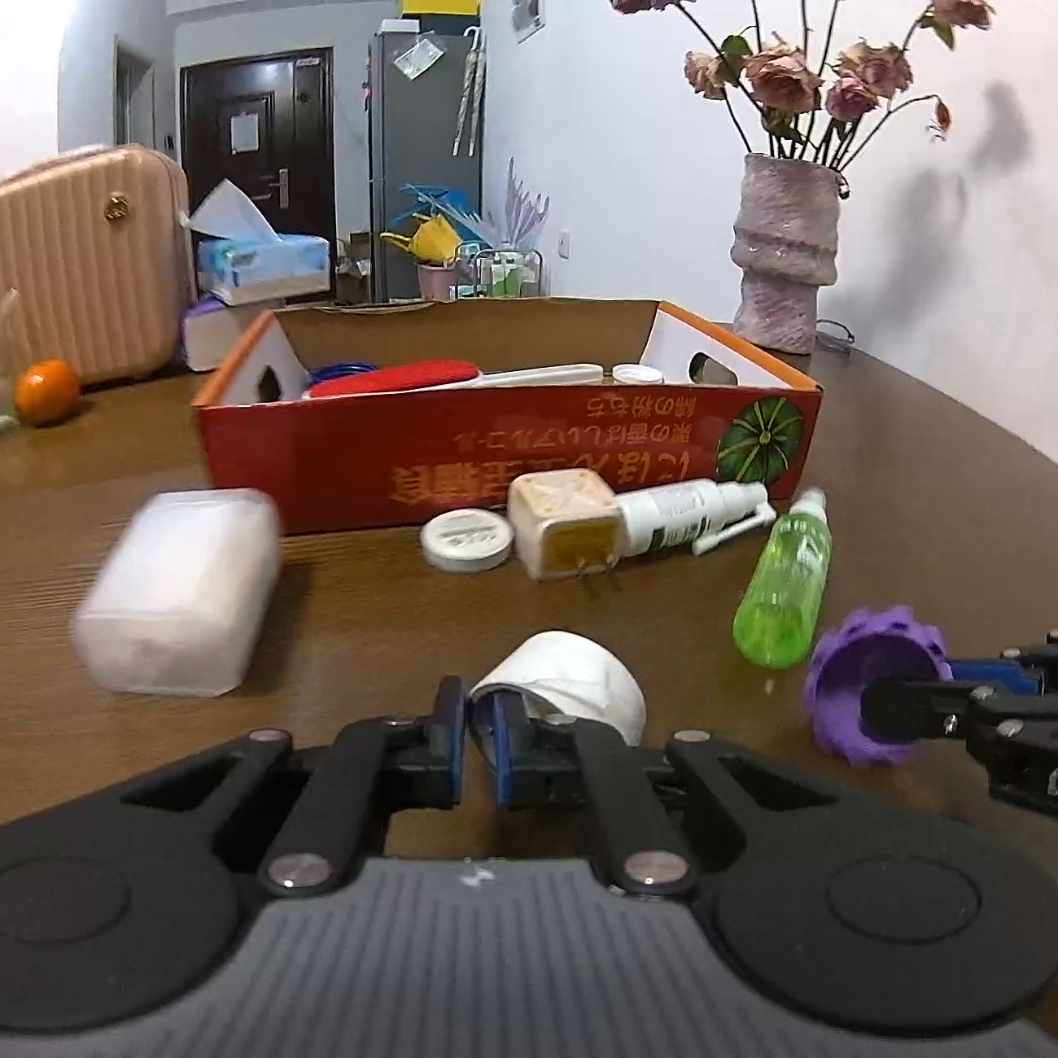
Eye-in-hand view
Input: If you widened the canvas to add room next to the green spray bottle near (789,583) on the side away from the beige plug cube near (566,526), which edge would you extend, left or right?
Output: Right
Input: With the camera turning rightward, would whatever is at the centre of the current view leave the shot earlier or later than the white spray bottle near (696,509)?
Output: Earlier
